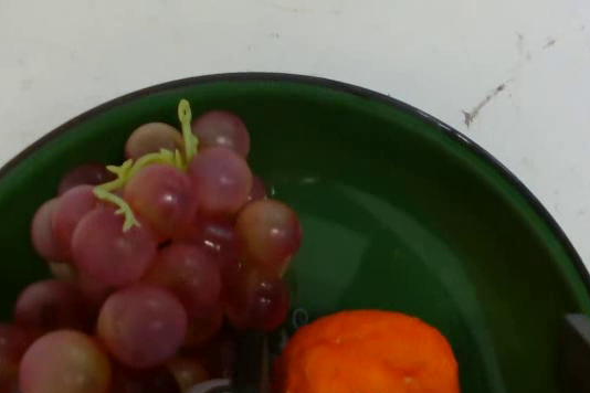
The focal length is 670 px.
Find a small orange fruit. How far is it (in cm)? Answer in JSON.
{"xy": [370, 369], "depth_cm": 17.8}
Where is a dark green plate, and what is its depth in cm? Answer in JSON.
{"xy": [444, 199], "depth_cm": 22.4}
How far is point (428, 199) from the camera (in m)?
0.23
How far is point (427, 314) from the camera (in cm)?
23.1
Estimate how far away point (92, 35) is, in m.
0.25
